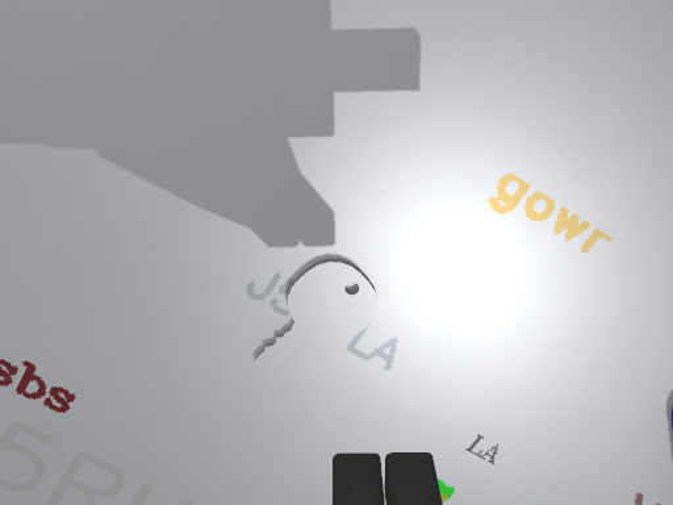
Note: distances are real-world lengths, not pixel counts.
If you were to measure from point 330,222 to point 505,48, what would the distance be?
0.210ft

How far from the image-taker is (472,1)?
0.147 meters

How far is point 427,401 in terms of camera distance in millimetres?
186

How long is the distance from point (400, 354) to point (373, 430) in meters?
0.029

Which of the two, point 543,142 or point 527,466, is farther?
point 527,466

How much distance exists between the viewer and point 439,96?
15.4 cm

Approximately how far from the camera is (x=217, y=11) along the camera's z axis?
0.147 meters

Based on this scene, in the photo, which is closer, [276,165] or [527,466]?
[276,165]

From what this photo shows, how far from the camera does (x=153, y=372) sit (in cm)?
18.2

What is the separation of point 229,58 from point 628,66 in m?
0.102

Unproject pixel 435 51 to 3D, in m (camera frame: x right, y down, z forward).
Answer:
(0.025, -0.051, 0.151)

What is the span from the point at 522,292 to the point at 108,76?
0.128 metres

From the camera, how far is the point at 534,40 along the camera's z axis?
150 mm

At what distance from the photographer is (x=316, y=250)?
0.553ft

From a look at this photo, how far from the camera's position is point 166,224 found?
165 millimetres

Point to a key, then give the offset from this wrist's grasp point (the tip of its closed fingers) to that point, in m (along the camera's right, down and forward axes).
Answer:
(324, 308), offset (-0.012, -0.025, 0.059)

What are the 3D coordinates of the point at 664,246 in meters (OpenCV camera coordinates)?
(0.093, -0.002, 0.169)
